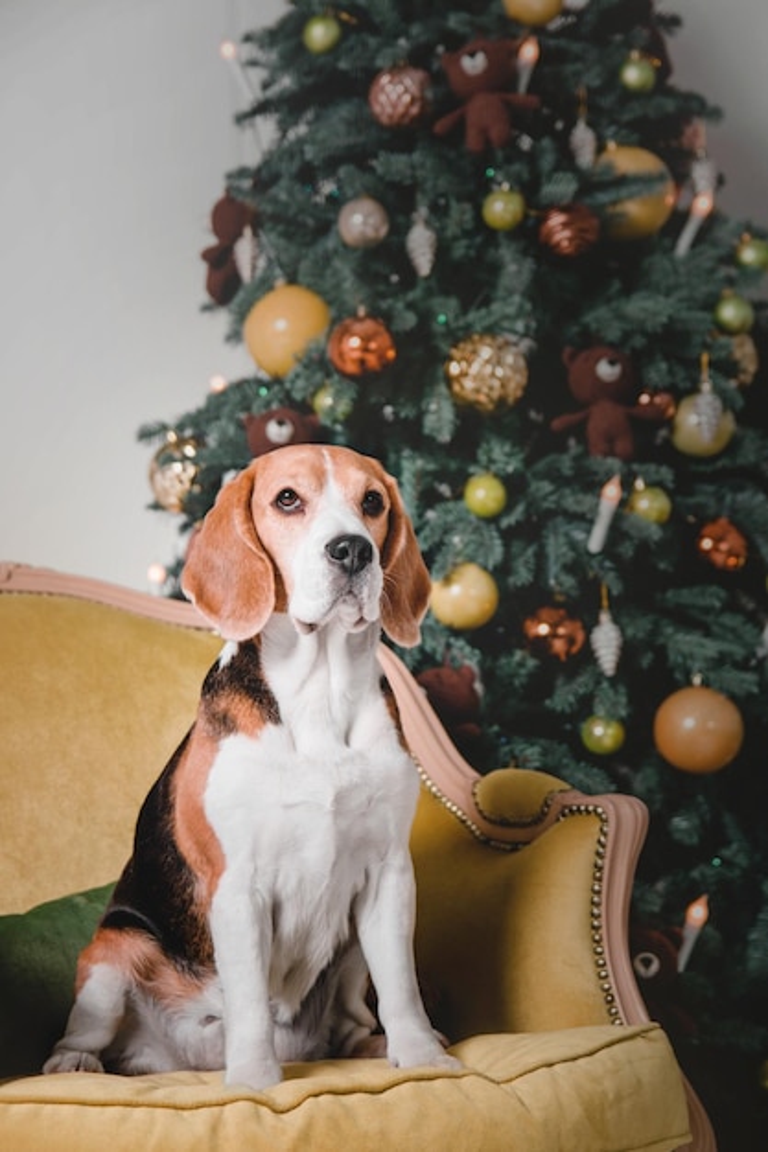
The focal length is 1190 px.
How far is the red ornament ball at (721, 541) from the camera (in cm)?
309.2
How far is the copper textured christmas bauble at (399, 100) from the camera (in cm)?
282.2
